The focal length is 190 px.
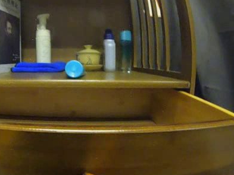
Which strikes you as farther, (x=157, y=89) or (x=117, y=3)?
(x=117, y=3)

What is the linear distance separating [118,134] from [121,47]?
52.3 centimetres

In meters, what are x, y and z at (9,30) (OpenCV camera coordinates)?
(-0.296, -0.199, 0.481)

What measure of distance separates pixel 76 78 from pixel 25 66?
0.767 ft

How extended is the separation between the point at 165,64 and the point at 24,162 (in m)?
0.42

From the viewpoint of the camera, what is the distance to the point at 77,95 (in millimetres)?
460

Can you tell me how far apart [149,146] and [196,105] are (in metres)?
0.21

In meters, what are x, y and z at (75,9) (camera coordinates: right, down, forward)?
(-0.125, -0.329, 0.655)

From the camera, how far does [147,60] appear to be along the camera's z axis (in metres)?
0.59

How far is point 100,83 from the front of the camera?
338 millimetres

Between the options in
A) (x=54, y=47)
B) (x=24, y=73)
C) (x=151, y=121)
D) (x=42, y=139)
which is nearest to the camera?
(x=42, y=139)

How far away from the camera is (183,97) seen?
0.36 metres

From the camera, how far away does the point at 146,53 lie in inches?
24.13

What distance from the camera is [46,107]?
447 mm

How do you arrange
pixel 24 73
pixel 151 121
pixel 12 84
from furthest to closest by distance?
pixel 151 121
pixel 24 73
pixel 12 84

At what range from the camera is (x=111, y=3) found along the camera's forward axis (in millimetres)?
682

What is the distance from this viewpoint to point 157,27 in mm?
504

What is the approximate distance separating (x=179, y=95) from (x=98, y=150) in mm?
281

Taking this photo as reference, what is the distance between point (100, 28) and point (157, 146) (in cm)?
62.3

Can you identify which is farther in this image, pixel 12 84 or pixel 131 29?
pixel 131 29

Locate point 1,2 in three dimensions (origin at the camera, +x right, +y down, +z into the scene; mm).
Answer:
(-285, -278, 418)

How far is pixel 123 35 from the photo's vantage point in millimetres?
610

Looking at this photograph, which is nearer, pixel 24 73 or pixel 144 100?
pixel 24 73
